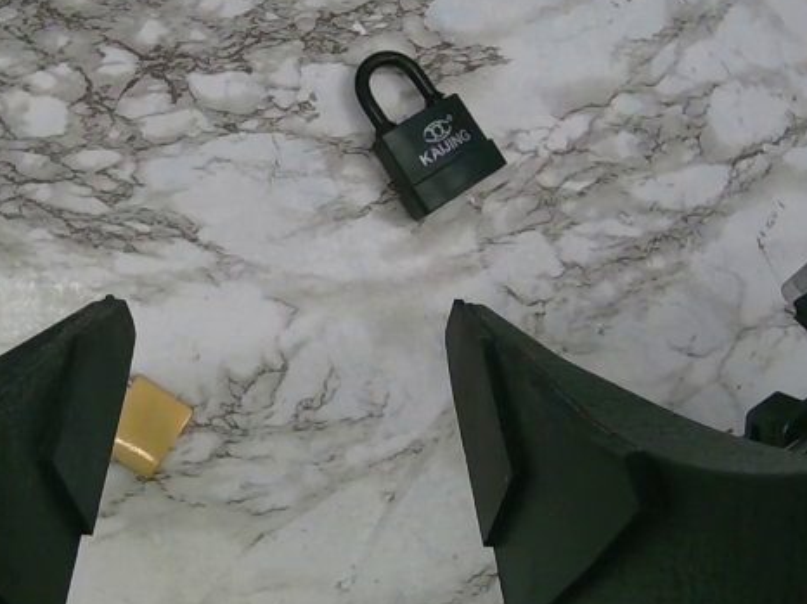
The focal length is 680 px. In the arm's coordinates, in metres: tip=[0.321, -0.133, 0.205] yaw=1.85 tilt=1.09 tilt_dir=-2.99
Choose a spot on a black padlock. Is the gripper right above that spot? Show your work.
Black padlock: pixel (435, 154)
Spot straight below the gripper: (207, 349)
Error right in the picture ≈ 0.109 m
Error up in the picture ≈ 0.098 m
Picture right, in the arm's axes = (cos(yaw), sin(yaw)) = (cos(1.85), sin(1.85)) = (-0.276, 0.961)
Picture up, in the arm's axes = (-sin(yaw), cos(yaw)) = (-0.961, -0.276)
Move = error right × picture right + error up × picture up = 0.109 × (-0.276, 0.961) + 0.098 × (-0.961, -0.276) = (-0.124, 0.078) m
New position = tip + move = (0.321, -0.133) + (-0.124, 0.078) = (0.197, -0.055) m
Length of the move = √((-0.124)² + 0.078²) = 0.146 m
Lined up (within 0.02 m)? 0.146 ≥ 0.02, so no
